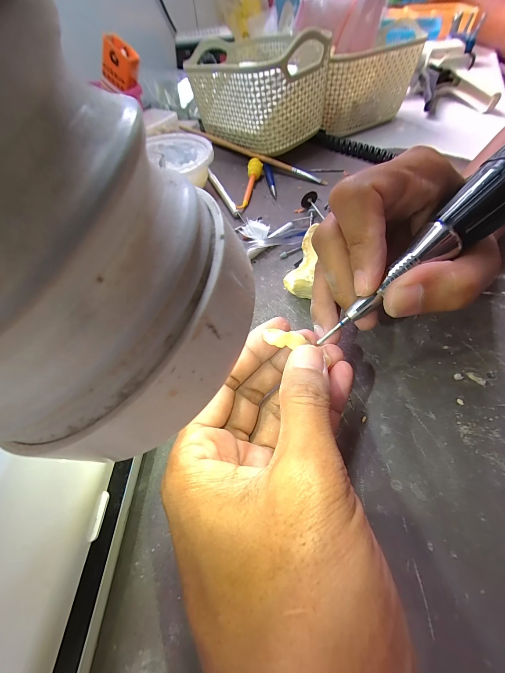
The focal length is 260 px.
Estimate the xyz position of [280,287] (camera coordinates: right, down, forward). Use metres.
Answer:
(0.023, -0.039, 0.210)

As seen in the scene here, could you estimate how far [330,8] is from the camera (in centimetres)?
32.4

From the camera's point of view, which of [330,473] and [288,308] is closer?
[330,473]

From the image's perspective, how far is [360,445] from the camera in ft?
0.465

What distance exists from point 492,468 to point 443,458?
2.2 centimetres

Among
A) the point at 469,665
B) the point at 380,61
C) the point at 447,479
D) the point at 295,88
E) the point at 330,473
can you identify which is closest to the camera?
the point at 330,473

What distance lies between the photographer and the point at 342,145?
33.0cm

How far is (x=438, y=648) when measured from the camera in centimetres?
10.0

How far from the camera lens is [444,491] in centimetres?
12.7

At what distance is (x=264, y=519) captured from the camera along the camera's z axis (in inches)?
2.75

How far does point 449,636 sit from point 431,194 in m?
0.180

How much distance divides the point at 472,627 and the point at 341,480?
100 mm

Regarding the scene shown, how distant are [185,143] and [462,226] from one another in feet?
0.978

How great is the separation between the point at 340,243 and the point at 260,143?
259 millimetres

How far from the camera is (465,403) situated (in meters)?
0.151

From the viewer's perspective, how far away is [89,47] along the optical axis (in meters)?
0.657

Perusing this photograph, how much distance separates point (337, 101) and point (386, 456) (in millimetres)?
402

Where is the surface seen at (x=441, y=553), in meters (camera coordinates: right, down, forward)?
(0.083, 0.096, 0.115)

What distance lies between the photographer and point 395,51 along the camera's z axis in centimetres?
30.8

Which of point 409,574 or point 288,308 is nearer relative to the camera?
point 409,574

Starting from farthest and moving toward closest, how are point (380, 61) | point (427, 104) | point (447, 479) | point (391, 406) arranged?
point (427, 104) → point (380, 61) → point (391, 406) → point (447, 479)

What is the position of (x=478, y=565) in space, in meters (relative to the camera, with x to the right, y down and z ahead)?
(0.097, 0.098, 0.112)

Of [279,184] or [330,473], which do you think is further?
[279,184]
